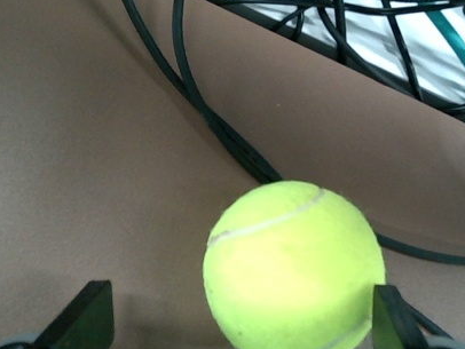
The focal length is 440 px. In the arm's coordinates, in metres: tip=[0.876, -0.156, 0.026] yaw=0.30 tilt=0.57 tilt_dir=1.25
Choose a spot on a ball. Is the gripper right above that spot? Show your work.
Ball: pixel (294, 275)
Going straight down, the gripper lands at: (246, 294)
Error right in the image ≈ 0.008 m
Error up in the image ≈ 0.006 m
Image right, in the arm's axes = (cos(yaw), sin(yaw)) = (cos(0.30), sin(0.30)) = (0.955, 0.296)
Image up, in the arm's axes = (-sin(yaw), cos(yaw)) = (-0.296, 0.955)
Move = error right × image right + error up × image up = 0.008 × (0.955, 0.296) + 0.006 × (-0.296, 0.955) = (0.006, 0.008) m
New position = tip + move = (0.876, -0.156) + (0.006, 0.008) = (0.882, -0.148) m
Distance to move = √(0.006² + 0.008²) = 0.010 m
Lined up (within 0.02 m)? 0.010 < 0.02, so yes
